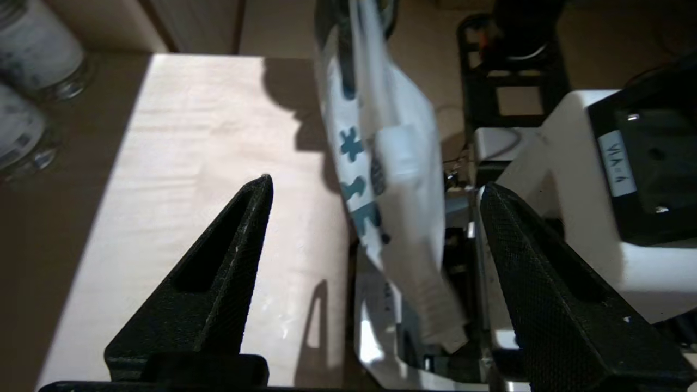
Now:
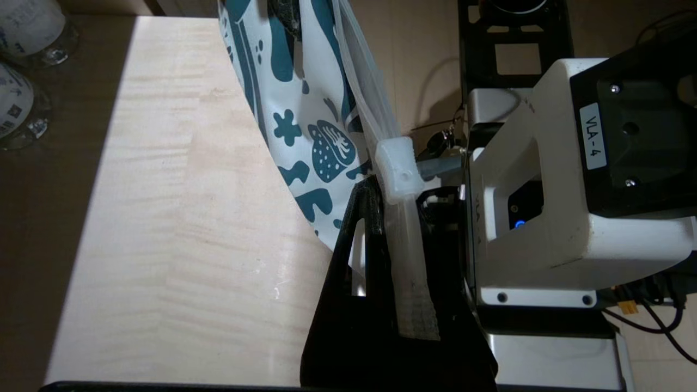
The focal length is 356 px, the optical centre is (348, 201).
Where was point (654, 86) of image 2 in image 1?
[673, 114]
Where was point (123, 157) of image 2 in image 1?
[128, 187]
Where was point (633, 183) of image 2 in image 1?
[665, 209]
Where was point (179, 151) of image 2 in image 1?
[186, 182]
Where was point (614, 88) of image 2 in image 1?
[633, 116]
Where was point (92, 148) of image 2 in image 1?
[97, 179]
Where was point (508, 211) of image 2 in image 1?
hidden
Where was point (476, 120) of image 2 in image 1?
[482, 158]
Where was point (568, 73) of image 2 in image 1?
[584, 103]
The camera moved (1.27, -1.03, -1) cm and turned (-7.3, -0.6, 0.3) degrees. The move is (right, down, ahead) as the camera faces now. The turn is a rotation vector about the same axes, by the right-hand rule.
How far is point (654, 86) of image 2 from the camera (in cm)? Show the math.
In image 1: (673, 114)
Lens distortion: small
With the camera's turn undone = (673, 114) rotated by (7.3, 0.6, -0.3) degrees = (693, 61)
Disparity in x = 693 - 654 = 39 px
Pixels from centre = 693 - 348 = 345 px
Depth = (focal length × move right - pixels from centre × move ahead) / disparity = (356 × 1.27 - 345 × (-1)) / 39 = (452.12 - (-345)) / 39 = 797.12 / 39 = 20.4 cm
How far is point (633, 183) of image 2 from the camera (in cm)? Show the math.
In image 1: (665, 209)
Lens distortion: small
With the camera's turn undone = (665, 209) rotated by (7.3, 0.6, -0.3) degrees = (673, 162)
Disparity in x = 673 - 633 = 40 px
Pixels from centre = 673 - 348 = 325 px
Depth = (focal length × move right - pixels from centre × move ahead) / disparity = (356 × 1.27 - 325 × (-1)) / 40 = (452.12 - (-325)) / 40 = 777.12 / 40 = 19.4 cm
